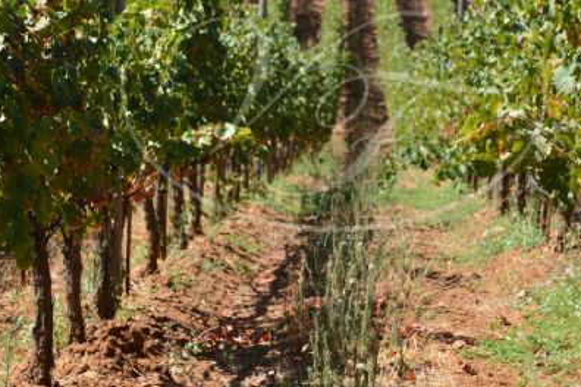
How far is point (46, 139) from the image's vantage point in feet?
17.6

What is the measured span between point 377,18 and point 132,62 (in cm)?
3518

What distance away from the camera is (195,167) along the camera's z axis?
14.1 m

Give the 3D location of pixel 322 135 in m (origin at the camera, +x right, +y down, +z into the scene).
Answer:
(0.78, -1.43, 28.72)

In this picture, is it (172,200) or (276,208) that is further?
(276,208)

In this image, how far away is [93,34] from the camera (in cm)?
670

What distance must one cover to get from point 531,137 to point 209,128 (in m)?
3.43

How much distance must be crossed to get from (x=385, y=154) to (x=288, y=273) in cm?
1594

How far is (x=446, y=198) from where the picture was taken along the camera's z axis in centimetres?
1950

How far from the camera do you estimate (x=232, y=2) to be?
1366 centimetres

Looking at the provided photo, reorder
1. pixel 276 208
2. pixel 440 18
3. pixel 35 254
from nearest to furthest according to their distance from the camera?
1. pixel 35 254
2. pixel 276 208
3. pixel 440 18

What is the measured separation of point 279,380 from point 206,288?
160 inches

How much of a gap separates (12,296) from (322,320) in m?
3.54

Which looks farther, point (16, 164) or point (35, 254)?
point (35, 254)

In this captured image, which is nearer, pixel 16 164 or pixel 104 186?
pixel 16 164

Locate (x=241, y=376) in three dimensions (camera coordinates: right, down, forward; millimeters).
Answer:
(-318, 1186, 7745)

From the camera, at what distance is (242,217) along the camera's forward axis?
56.1ft

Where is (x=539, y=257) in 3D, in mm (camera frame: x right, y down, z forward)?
(2356, 603, 11033)

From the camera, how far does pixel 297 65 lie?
21384 mm

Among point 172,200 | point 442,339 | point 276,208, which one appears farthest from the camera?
point 276,208

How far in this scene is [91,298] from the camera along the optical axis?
368 inches

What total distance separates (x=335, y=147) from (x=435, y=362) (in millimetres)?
26846

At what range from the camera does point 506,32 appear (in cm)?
1074
